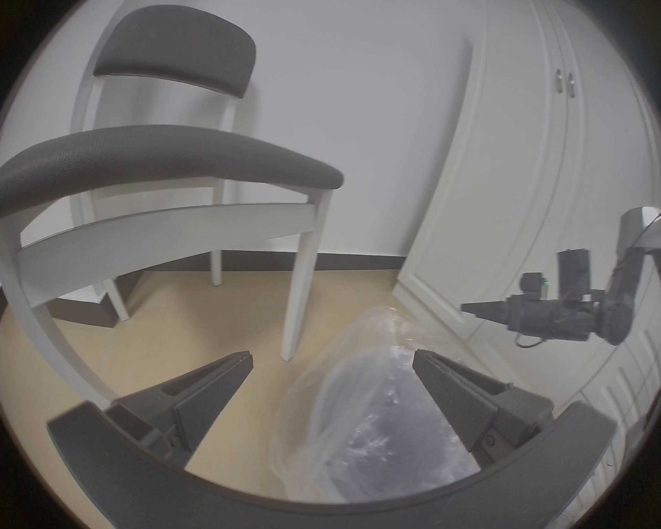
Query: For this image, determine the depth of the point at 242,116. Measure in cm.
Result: Roughly 40.7 cm
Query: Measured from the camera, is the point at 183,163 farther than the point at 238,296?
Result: No
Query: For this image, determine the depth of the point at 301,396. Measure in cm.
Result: Roughly 33.7 cm
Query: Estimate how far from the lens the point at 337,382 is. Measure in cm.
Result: Roughly 18.8 cm
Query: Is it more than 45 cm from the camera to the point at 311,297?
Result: Yes
